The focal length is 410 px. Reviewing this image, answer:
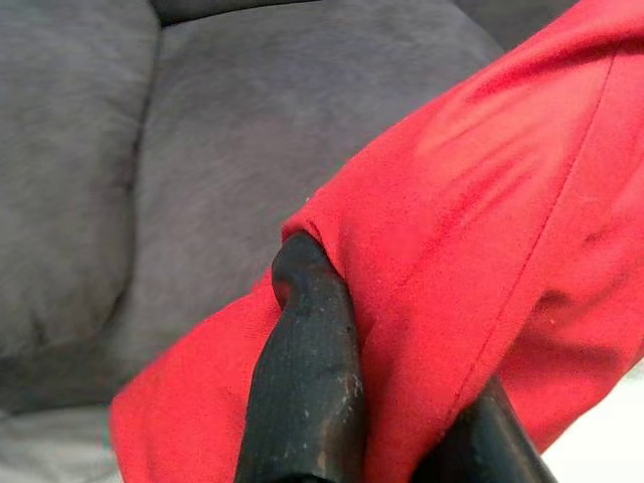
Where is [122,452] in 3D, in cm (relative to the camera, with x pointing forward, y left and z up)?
(11.0, 5.5, -5.8)

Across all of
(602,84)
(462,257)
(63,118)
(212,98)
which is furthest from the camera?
(212,98)

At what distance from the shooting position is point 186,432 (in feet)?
0.34

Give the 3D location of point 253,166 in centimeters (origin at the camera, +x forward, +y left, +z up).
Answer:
(39.6, 7.0, 7.2)

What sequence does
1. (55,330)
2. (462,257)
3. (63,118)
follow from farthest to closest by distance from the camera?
(63,118) > (55,330) > (462,257)

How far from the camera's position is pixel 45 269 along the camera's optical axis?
275mm

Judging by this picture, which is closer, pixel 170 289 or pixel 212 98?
pixel 170 289

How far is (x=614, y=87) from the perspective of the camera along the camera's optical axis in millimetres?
80

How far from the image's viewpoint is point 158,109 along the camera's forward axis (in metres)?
0.46

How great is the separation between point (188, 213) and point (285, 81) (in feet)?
0.66

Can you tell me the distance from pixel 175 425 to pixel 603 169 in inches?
4.48

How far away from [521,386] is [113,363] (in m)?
0.39

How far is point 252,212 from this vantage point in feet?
1.22

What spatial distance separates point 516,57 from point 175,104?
1.457 feet

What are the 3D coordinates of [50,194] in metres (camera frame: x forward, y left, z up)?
(0.297, 0.201, 0.034)

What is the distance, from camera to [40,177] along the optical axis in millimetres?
298

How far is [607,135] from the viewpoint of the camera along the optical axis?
75mm

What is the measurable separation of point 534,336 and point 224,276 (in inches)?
11.99

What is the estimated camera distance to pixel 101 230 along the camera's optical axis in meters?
0.32

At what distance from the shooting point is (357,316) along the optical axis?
0.220ft

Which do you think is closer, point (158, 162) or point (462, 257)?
point (462, 257)

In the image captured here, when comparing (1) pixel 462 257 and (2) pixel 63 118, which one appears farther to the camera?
(2) pixel 63 118

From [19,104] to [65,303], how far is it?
169 millimetres
